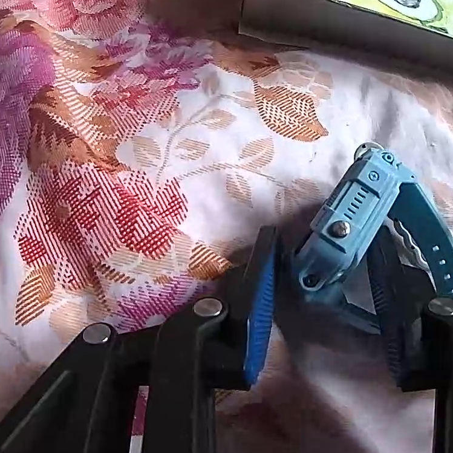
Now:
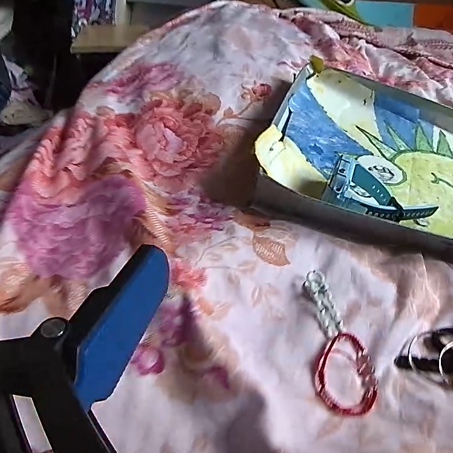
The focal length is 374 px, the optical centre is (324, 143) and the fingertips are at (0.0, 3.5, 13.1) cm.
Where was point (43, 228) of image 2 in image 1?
out of view
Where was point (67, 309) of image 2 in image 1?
out of view
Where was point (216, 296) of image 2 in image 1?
[212, 233]
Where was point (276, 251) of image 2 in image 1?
[301, 113]
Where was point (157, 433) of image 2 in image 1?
out of view
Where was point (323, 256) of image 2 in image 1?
[376, 110]
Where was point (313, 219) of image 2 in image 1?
[346, 43]
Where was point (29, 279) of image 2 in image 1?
out of view
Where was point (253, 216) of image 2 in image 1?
[244, 51]
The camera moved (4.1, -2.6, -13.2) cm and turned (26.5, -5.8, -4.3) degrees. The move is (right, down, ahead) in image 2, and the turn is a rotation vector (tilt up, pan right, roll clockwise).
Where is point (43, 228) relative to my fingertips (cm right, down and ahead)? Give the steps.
Match in image 1: out of view, so can't triangulate
Depth by eye ≈ 22.2 cm
Right of the camera ≈ -21.7 cm
Down from the camera ≈ 6.5 cm
From the fingertips = (right, down, depth) - fingertips = (-21.7, 6.5, 22.2) - (0.0, 3.5, 13.1) = (-21.7, 3.0, 9.1) cm
Between the fingers? no
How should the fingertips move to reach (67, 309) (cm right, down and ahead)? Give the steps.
Match in image 1: out of view, so can't triangulate
Depth by eye ≈ 16.9 cm
Right of the camera ≈ -15.5 cm
Down from the camera ≈ 10.0 cm
From the fingertips = (right, down, depth) - fingertips = (-15.5, 10.0, 16.9) - (0.0, 3.5, 13.1) = (-15.5, 6.5, 3.8) cm
Between the fingers? no
